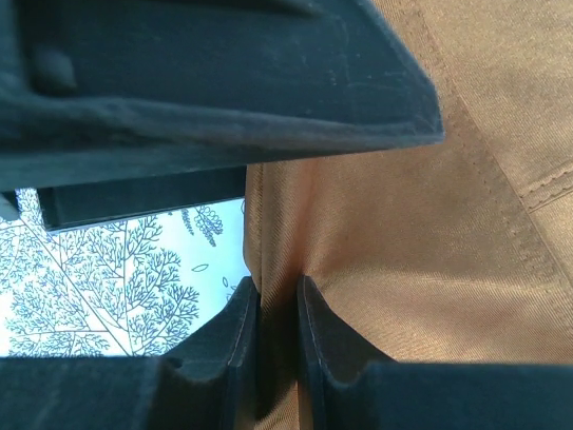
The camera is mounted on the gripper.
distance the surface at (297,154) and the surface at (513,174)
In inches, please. 4.0 inches
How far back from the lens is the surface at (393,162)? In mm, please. 140 millimetres
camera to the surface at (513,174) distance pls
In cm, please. 13.6 centimetres
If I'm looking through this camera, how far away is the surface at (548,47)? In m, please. 0.131 metres
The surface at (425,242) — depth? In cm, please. 14.3 centimetres
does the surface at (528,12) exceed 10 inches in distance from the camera No
